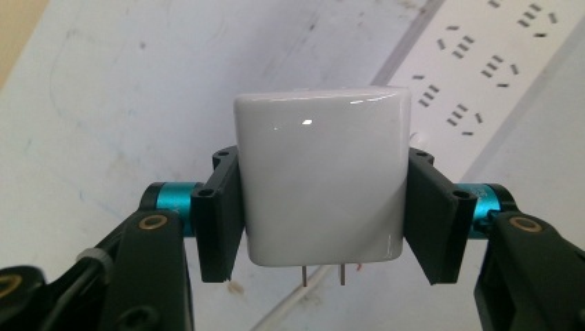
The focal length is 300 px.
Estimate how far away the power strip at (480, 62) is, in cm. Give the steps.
Actual size ~ 8.6 cm
Edge pixels: (429, 23), (524, 95)
Size in the image = sqrt((524 - 429)**2 + (95 - 23)**2) = 119 px
Distance from the camera = focal length * actual size / size in the image = 300 * 8.6 / 119 = 21.7 cm
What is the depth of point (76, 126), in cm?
27.0
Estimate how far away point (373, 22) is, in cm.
24.9
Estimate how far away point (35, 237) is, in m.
0.282
